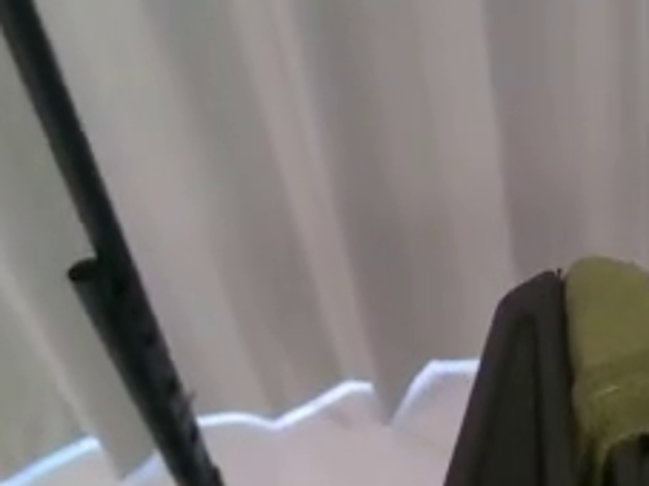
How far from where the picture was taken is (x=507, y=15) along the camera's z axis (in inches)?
45.84

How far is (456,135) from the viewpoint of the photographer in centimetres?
126.5

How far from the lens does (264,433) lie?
1502 mm

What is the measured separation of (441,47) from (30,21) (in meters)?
0.723

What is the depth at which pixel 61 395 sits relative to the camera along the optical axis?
1.476 meters

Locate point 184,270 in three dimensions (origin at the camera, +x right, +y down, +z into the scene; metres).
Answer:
(-0.187, 0.042, 1.358)

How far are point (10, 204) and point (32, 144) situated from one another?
3.35 inches

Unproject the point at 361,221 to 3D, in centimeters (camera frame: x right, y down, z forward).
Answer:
(5.8, -2.8, 130.6)

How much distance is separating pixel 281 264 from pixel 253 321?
0.103 m

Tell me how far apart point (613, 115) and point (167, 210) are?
613 mm

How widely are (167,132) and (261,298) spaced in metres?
0.288

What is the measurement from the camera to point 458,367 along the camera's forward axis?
58.93 inches

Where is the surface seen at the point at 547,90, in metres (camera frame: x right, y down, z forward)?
(0.302, -0.204, 1.232)

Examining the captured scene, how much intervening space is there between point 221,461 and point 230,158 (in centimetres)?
49.8

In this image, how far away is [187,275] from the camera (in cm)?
136.1

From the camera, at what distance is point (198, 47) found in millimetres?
1176

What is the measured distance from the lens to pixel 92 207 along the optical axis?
0.617 meters

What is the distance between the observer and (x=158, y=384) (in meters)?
0.676
